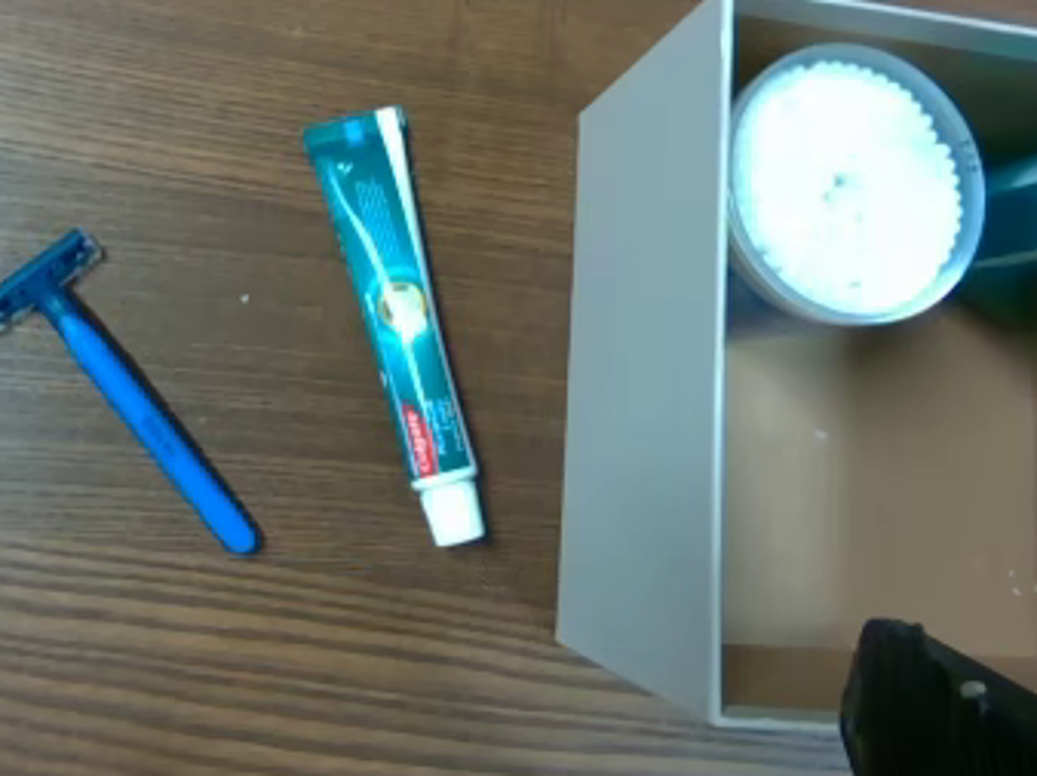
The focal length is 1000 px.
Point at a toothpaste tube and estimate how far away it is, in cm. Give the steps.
Position in the image: (354, 145)
Endpoints: (351, 118), (440, 544)
Size in the image = √((440 − 351)² + (544 − 118)²) = 435 px
True size ≈ 14.2 cm
Distance = focal length × true size / size in the image = 1000 × 14.2 / 435 = 32.6 cm
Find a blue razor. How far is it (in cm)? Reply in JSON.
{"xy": [35, 286], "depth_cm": 30.6}
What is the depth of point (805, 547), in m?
0.346
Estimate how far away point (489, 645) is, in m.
0.325
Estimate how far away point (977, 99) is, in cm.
31.0
